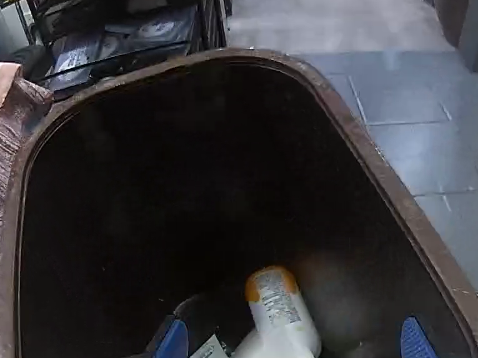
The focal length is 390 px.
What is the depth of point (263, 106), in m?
0.273
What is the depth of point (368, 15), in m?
1.906
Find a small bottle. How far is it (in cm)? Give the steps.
Location: (275, 302)
Endpoints: (256, 327), (305, 306)
Span in the image = sqrt((305 - 256)^2 + (327 - 306)^2) = 53 px
Physical span ≈ 5.8 cm
Depth = focal length * physical span / span in the image = 390 * 5.8 / 53 = 42.7 cm
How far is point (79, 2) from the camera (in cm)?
56.5
